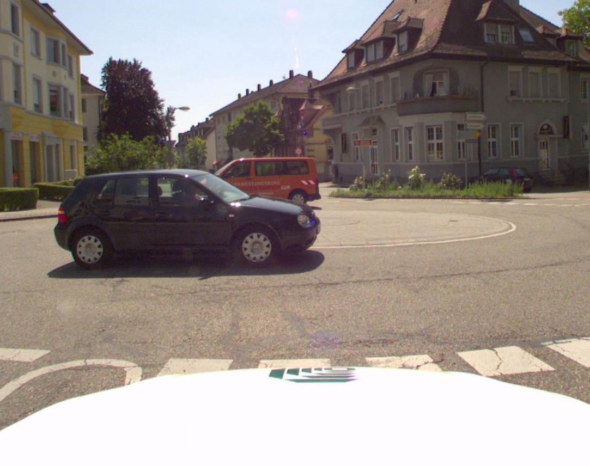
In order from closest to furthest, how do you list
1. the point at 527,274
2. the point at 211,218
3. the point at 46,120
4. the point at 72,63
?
1. the point at 527,274
2. the point at 211,218
3. the point at 46,120
4. the point at 72,63

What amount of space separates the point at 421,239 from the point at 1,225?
13053 millimetres

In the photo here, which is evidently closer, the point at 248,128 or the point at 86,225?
the point at 86,225

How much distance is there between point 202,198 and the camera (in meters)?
7.85

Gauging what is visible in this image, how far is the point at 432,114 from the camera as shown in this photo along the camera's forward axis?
102ft

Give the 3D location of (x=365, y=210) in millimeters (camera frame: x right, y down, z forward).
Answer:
(2489, -810, 18394)

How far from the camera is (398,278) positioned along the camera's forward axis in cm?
690

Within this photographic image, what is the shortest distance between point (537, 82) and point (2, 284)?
3564 centimetres

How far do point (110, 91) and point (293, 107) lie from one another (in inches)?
754

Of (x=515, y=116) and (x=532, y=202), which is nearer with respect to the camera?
(x=532, y=202)

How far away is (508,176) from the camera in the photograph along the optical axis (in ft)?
94.0

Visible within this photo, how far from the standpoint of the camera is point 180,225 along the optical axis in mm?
7760

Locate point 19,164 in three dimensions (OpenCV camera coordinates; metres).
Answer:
(-15.19, -3.84, 29.29)

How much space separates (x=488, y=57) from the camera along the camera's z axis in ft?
103

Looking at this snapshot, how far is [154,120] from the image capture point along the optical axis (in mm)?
55624

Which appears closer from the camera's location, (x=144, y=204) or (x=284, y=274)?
(x=284, y=274)

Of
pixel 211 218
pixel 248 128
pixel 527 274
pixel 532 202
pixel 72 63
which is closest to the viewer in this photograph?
pixel 527 274

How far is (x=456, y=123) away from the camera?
31210 millimetres

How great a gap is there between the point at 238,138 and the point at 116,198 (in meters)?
46.2

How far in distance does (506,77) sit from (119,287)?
32.7 m

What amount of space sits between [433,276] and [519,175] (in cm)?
2395

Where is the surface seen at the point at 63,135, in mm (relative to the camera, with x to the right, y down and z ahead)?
(-16403, -6904, 37316)

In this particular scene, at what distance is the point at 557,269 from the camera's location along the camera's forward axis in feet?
23.8
